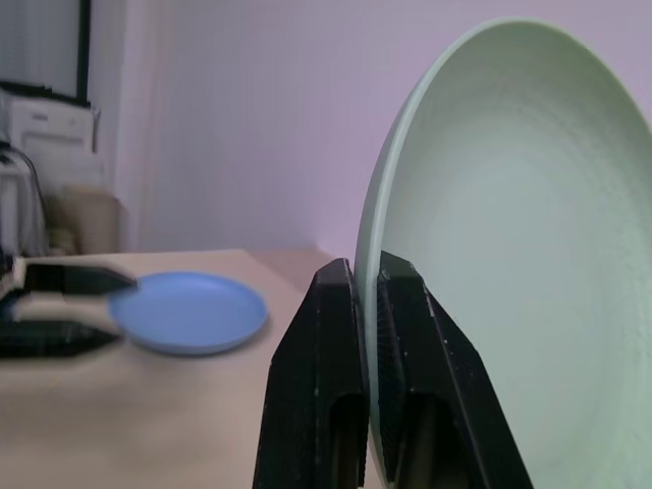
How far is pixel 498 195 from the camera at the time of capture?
142 mm

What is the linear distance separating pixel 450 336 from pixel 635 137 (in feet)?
0.502

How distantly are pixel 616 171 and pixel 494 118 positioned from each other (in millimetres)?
69

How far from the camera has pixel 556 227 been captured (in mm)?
158

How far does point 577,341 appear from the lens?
6.26 inches

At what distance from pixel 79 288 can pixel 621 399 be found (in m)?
0.326

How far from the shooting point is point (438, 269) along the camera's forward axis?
123mm

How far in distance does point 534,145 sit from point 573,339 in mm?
78

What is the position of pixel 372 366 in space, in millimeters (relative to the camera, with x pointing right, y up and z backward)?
(9, -22, -72)

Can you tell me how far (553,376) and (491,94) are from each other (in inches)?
4.21

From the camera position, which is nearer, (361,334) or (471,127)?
(361,334)

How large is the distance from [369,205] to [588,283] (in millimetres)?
133

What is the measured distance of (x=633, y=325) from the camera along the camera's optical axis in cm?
16.8

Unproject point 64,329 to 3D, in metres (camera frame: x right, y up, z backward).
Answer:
(-0.138, -0.046, -0.214)

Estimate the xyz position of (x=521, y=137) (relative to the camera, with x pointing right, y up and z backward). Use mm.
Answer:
(74, 39, -147)

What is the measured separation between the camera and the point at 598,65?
0.144 meters

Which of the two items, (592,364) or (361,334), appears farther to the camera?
(592,364)

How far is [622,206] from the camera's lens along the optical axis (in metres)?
0.168

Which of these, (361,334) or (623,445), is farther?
(623,445)

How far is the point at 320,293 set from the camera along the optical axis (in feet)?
0.236

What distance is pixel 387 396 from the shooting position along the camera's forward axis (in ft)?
0.216
